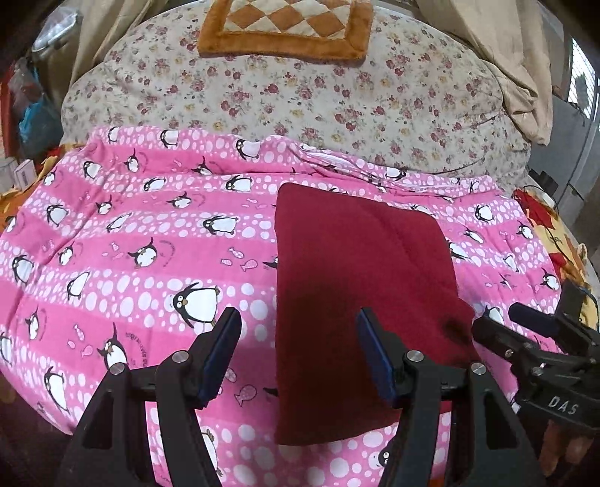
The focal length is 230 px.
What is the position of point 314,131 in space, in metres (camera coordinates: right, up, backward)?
(0.029, 0.253, -0.442)

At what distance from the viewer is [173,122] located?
0.419 m

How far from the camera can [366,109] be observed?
45.9 cm

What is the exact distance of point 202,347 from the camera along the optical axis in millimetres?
79

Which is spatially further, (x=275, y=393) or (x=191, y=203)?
(x=191, y=203)

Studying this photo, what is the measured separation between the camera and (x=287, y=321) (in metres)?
0.171

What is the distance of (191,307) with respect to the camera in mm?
213

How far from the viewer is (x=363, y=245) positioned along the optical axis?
0.671 ft

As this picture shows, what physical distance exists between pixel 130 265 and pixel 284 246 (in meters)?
0.205

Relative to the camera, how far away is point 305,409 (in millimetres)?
124

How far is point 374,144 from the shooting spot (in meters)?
0.457

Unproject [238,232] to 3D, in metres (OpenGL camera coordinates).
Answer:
(-0.084, 0.026, -0.309)

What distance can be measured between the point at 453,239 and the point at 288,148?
1.181 feet

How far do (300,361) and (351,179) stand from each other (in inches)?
15.69

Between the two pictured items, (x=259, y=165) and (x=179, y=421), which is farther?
(x=259, y=165)
